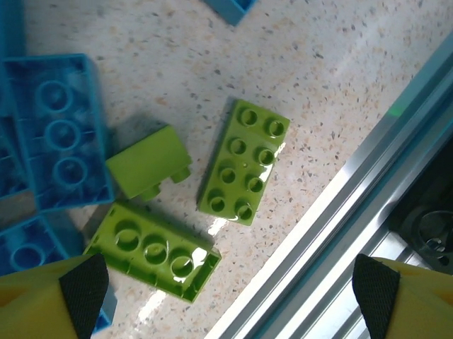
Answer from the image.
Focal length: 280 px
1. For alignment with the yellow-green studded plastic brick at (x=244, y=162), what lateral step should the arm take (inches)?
0.3 inches to the right
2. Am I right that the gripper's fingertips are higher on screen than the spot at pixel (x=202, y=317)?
yes
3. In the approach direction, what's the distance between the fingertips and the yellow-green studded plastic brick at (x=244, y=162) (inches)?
2.6 inches
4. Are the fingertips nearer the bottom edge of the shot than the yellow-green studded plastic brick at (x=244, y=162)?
yes
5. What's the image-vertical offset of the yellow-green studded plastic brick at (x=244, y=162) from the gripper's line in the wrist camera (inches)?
0.3 inches up
